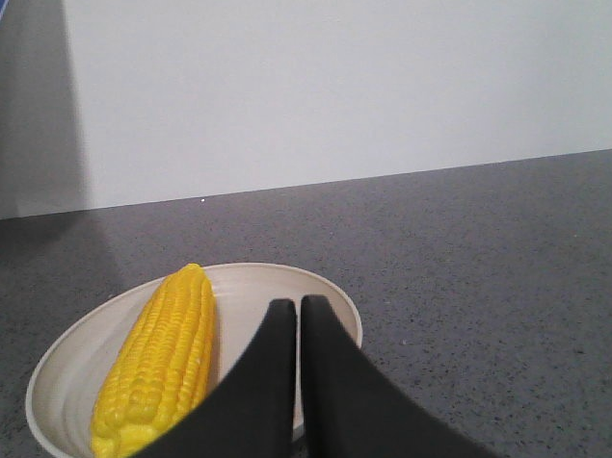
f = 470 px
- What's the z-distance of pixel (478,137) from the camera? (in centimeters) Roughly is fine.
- 64 centimeters
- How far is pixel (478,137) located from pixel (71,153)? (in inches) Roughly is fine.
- 22 inches
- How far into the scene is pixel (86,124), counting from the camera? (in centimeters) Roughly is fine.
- 62 centimeters
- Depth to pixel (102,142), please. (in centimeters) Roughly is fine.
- 63 centimeters
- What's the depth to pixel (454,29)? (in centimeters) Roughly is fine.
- 59 centimeters
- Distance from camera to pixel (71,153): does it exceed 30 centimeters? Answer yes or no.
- yes
